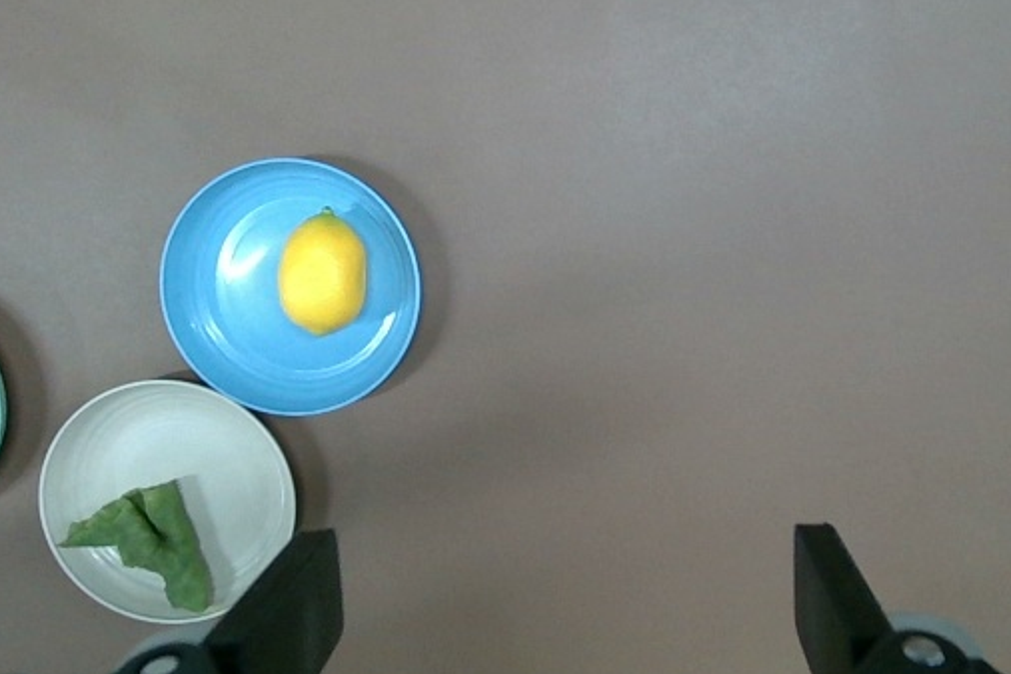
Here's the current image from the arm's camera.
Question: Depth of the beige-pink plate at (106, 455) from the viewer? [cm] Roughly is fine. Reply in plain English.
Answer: Seen from the camera, the beige-pink plate at (106, 455) lies at a depth of 62 centimetres.

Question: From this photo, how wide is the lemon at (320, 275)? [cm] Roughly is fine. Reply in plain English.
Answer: The span of the lemon at (320, 275) from edge to edge is 6 centimetres.

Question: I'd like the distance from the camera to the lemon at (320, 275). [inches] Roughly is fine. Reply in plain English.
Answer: The lemon at (320, 275) lies at roughly 22 inches from the camera.

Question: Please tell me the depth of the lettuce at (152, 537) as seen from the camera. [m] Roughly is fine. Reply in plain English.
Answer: The lettuce at (152, 537) has a depth from the camera of 0.60 metres.

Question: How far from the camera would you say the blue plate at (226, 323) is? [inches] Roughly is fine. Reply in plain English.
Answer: The depth of the blue plate at (226, 323) is 24 inches.

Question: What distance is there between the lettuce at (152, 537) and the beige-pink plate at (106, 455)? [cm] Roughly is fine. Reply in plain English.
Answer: Straight-line distance, the lettuce at (152, 537) to the beige-pink plate at (106, 455): 8 centimetres.

